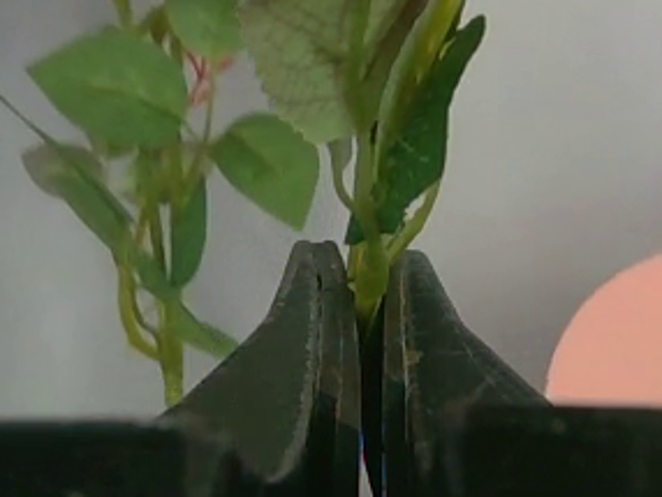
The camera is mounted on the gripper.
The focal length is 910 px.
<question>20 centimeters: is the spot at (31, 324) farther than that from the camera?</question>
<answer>Yep.</answer>
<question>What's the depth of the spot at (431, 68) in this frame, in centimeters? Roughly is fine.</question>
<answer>The spot at (431, 68) sits about 11 centimeters away.</answer>
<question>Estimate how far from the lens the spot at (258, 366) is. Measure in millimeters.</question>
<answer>About 98 millimeters from the camera.</answer>
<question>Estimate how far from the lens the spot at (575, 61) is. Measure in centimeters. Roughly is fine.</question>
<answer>The camera is 35 centimeters from the spot at (575, 61).</answer>
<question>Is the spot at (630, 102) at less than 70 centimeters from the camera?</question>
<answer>Yep.</answer>
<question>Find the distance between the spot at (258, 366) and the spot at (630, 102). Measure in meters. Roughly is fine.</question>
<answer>I get 0.31 meters.</answer>
